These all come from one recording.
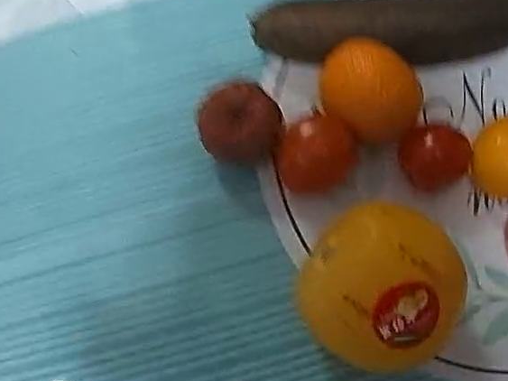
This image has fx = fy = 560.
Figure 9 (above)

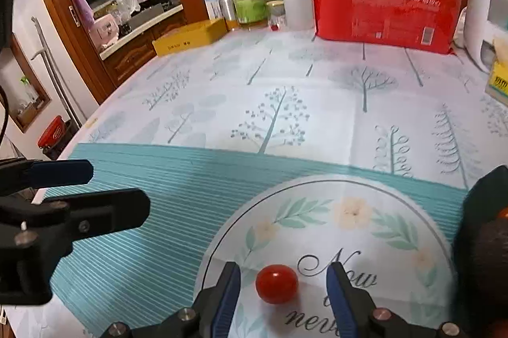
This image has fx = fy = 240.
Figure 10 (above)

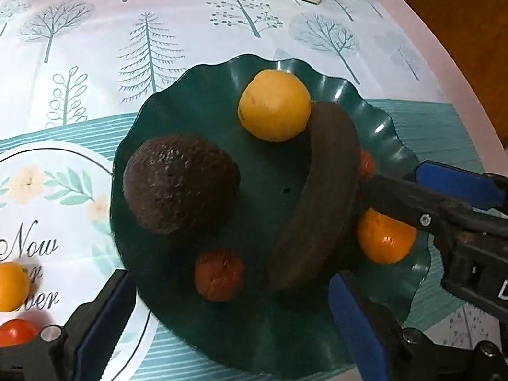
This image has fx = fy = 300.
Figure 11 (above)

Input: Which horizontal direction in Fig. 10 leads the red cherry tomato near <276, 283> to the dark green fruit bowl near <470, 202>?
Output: right
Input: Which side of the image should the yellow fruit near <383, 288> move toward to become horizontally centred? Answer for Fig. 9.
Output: left
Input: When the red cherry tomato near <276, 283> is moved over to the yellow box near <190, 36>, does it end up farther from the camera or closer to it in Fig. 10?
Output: farther
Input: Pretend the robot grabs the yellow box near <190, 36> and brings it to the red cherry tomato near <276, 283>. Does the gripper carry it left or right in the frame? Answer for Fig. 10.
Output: right
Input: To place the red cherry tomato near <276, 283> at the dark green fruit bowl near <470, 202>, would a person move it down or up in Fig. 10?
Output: up
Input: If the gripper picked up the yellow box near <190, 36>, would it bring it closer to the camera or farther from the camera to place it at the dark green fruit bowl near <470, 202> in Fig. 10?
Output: closer
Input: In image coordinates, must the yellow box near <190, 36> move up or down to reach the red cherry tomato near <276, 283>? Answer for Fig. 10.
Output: down
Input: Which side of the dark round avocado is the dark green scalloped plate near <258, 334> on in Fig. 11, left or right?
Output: right
